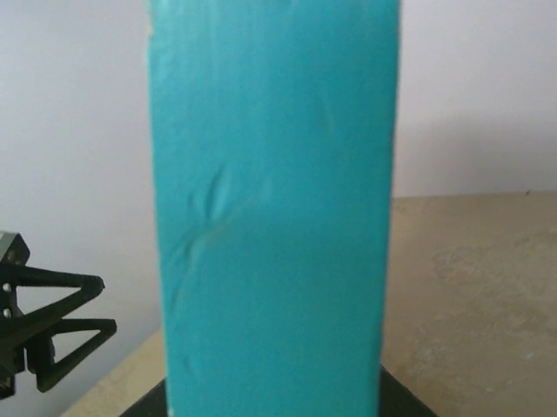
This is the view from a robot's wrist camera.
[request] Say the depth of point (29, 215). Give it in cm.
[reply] 60.1 cm.
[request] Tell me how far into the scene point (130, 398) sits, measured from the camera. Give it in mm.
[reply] 538 mm.
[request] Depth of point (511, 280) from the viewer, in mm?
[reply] 403 mm.
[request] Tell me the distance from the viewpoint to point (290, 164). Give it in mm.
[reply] 52 mm.
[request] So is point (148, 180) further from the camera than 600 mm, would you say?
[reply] Yes.
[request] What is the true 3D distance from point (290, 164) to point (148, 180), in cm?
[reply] 73.7 cm.
